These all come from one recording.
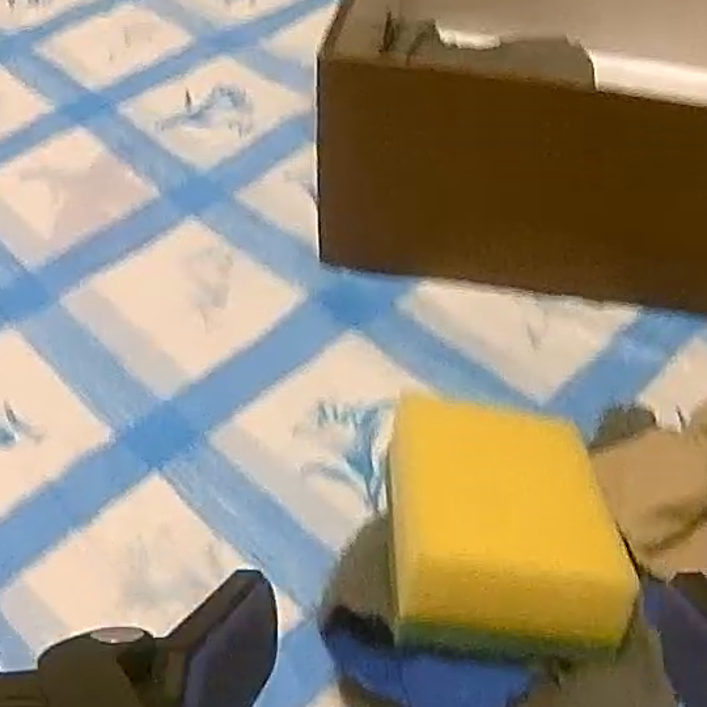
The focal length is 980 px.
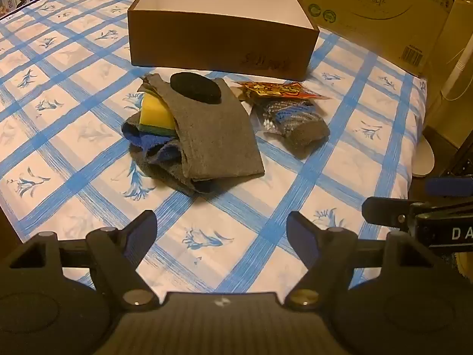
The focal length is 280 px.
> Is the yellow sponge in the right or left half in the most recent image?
Left
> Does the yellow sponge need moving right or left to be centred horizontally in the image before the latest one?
Left
